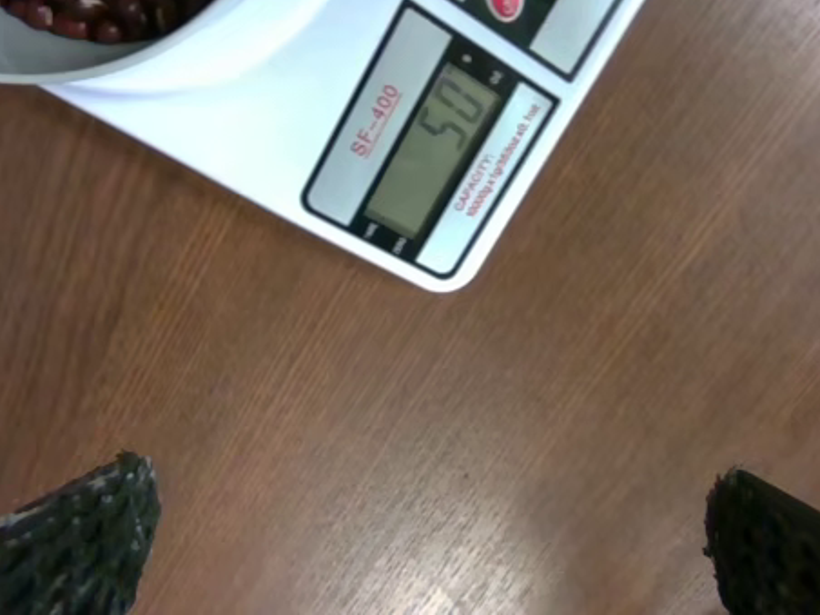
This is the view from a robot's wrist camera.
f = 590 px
The axial distance from the jaws to the display @ x=461, y=106 is 11.4 centimetres.
The in-plane displacement between the gripper axis and the display @ x=461, y=106 amounts to 0.6 centimetres to the right and 4.4 centimetres up.
